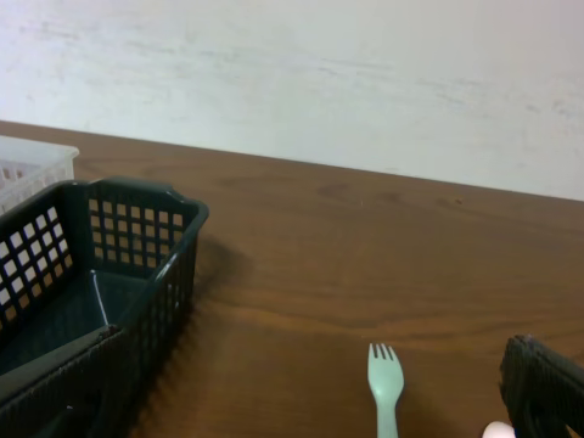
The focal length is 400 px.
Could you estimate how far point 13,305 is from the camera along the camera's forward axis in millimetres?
293

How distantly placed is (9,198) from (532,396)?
0.356 m

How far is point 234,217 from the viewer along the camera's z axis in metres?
0.464

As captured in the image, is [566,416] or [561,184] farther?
[561,184]

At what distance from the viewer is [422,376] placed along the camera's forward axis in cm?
29.1

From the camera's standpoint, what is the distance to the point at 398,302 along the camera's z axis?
35.9 cm

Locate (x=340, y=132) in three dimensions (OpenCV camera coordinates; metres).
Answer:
(0.072, -0.129, 0.583)

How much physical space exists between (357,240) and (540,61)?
13.77 inches

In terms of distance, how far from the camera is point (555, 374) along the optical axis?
0.072m

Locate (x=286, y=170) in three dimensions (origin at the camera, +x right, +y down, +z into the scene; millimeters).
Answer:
(-7, -71, 584)

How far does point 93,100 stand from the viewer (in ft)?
1.982

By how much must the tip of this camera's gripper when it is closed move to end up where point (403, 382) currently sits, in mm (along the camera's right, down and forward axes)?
(74, 82, 181)

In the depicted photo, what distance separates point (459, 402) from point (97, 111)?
610 mm

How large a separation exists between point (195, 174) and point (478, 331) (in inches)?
15.64

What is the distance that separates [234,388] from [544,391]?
0.232 metres

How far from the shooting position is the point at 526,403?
0.082 metres

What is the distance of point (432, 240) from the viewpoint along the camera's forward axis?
1.492 feet

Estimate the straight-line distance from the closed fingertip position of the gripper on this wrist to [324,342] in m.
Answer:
0.229

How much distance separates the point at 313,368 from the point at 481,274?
0.731ft

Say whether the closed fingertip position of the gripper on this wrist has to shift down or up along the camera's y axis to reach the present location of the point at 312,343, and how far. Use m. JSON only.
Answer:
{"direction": "down", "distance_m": 0.064}

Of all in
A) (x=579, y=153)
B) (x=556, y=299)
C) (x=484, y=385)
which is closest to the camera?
(x=484, y=385)

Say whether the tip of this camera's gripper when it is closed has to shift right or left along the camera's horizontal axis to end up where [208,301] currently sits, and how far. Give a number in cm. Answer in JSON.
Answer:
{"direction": "left", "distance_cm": 7.6}

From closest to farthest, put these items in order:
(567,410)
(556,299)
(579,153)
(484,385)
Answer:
1. (567,410)
2. (484,385)
3. (556,299)
4. (579,153)

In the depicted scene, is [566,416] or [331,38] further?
[331,38]

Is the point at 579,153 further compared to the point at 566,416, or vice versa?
the point at 579,153

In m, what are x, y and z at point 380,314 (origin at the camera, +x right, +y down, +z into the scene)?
(0.078, 0.084, 0.345)

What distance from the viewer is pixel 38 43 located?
0.568 meters
